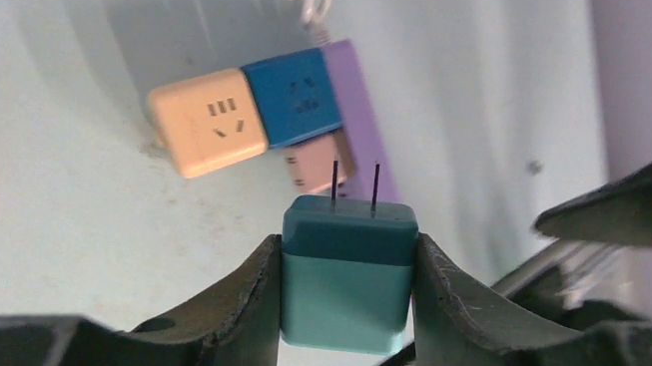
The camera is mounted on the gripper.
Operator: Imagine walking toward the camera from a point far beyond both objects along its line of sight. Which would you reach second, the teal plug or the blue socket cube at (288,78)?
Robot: The teal plug
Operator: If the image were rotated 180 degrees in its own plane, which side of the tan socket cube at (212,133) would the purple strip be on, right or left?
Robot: Left
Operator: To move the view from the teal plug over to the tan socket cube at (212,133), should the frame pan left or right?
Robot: Left
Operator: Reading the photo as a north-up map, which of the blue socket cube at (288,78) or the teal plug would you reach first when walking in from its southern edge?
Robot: The teal plug
